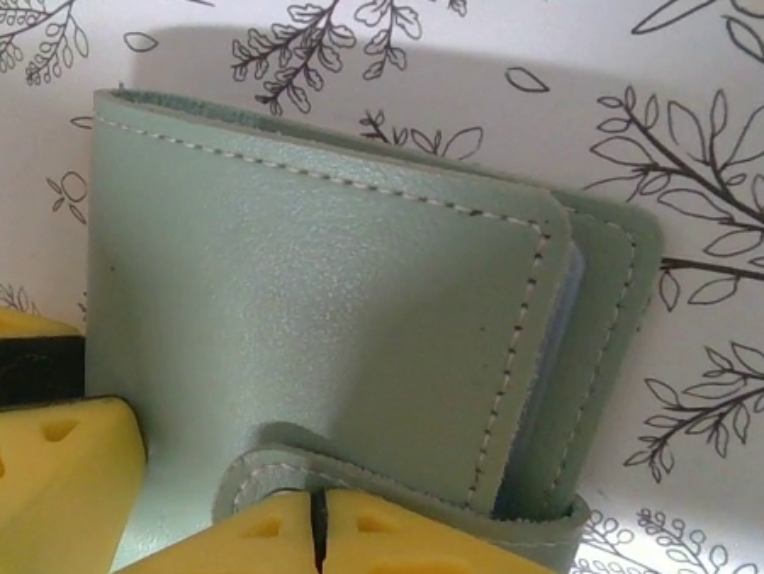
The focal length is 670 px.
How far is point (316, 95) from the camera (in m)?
0.098
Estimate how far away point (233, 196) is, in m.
0.088
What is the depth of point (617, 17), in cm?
7.9
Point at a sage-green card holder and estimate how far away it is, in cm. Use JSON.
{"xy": [326, 309], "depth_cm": 8.6}
